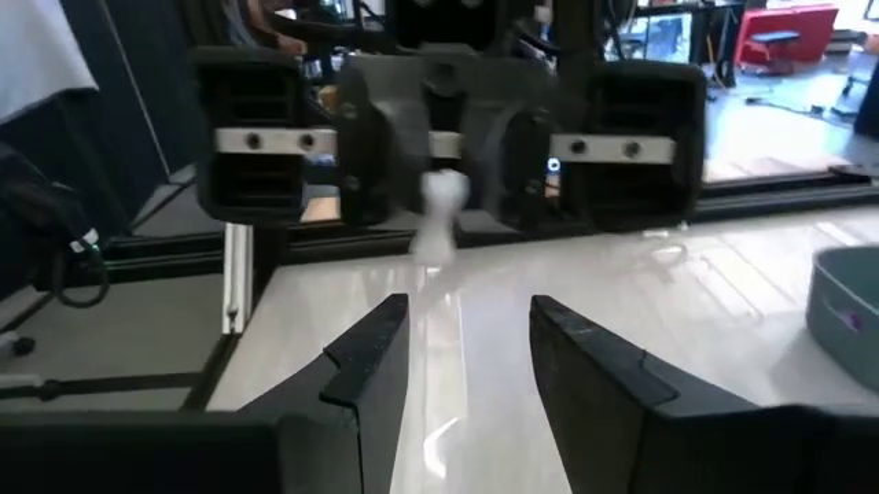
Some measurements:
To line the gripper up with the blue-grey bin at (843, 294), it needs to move 26.1 cm to the right.
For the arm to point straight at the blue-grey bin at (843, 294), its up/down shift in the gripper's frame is 7.8 cm down.
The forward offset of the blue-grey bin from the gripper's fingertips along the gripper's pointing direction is 17.2 cm.
